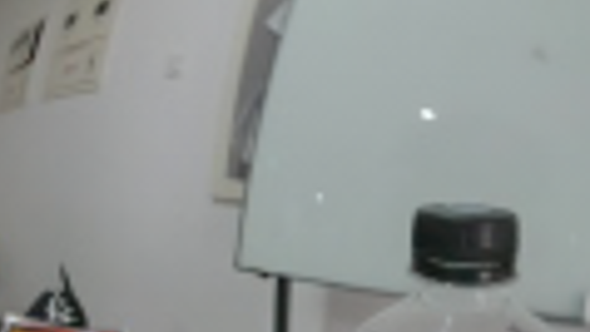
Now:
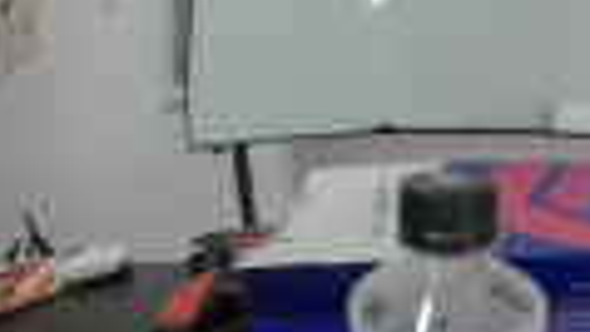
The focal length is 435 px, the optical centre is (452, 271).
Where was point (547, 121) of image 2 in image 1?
[578, 309]
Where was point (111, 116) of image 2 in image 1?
[159, 187]
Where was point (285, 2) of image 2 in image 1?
[350, 147]
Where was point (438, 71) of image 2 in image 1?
hidden
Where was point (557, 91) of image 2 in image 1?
out of view
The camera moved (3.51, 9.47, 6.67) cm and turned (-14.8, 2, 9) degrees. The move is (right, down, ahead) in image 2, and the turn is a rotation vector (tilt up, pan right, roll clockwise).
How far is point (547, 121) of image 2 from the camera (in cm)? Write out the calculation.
Match in image 1: (578, 309)
Lens distortion: too large to triangulate
Estimated depth: about 74.3 cm
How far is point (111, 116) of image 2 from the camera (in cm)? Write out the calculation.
Match in image 1: (159, 187)
Lens distortion: too large to triangulate
Estimated depth: about 104.5 cm
